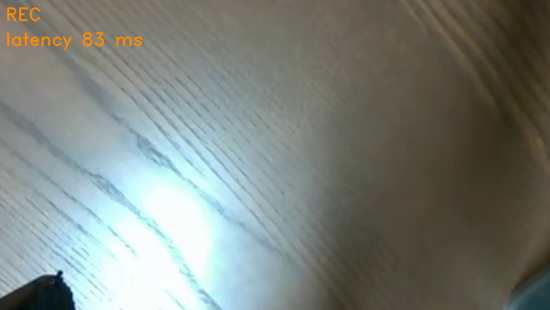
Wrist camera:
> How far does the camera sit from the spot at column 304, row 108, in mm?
Depth: 368 mm.
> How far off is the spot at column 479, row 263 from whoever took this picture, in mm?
The spot at column 479, row 263 sits about 394 mm away.
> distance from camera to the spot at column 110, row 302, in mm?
Maybe 405 mm.
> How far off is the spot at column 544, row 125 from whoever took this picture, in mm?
368 mm or so.
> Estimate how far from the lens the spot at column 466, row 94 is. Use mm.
363 mm.
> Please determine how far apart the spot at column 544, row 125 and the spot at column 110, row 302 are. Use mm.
Close to 345 mm.
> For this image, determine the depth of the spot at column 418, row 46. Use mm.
Depth: 356 mm.
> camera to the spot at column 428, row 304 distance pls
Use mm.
It's about 402 mm away.
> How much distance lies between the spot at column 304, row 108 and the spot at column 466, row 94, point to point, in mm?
It comes to 117 mm.
